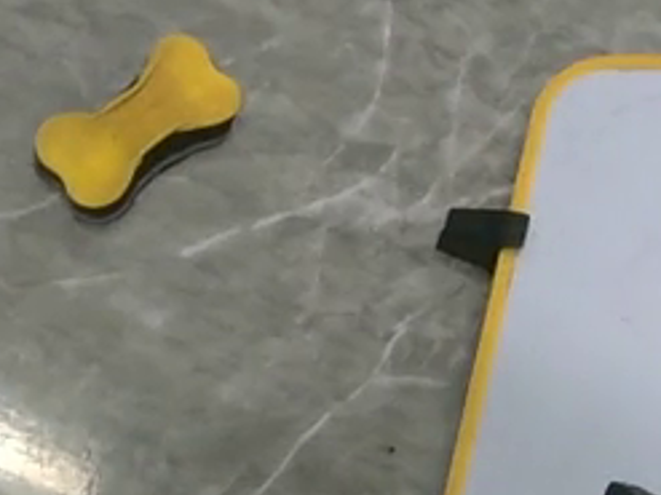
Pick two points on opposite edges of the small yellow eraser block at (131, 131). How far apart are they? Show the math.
Actual span ~ 7.0 cm
Opposite edges: (60, 184), (215, 71)
Span in the image = sqrt((215 - 60)**2 + (184 - 71)**2) = 192 px
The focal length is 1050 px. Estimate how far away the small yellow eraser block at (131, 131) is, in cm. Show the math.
Depth = focal length * actual span / span in the image = 1050 * 7.0 / 192 = 38.3 cm
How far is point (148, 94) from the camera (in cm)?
37.3
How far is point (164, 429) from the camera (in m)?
0.366
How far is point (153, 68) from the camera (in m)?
0.376
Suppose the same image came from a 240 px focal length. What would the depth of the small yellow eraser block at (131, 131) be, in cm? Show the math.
Depth = focal length * actual span / span in the image = 240 * 7.0 / 192 = 8.8 cm
